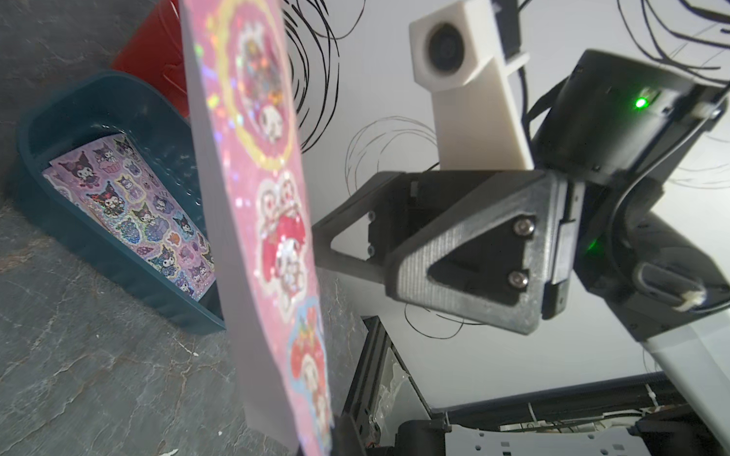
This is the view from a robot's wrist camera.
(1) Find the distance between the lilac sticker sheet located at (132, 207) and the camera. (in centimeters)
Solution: Somewhere near 30.2cm.
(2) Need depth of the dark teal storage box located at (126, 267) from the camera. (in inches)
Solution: Depth: 9.8in.
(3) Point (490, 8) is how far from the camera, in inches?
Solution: The camera is 6.0in from point (490, 8).
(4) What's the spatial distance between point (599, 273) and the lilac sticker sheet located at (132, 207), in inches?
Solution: roughly 15.4in
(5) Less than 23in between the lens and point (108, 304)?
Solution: Yep.
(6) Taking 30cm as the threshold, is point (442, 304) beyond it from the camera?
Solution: Nope.
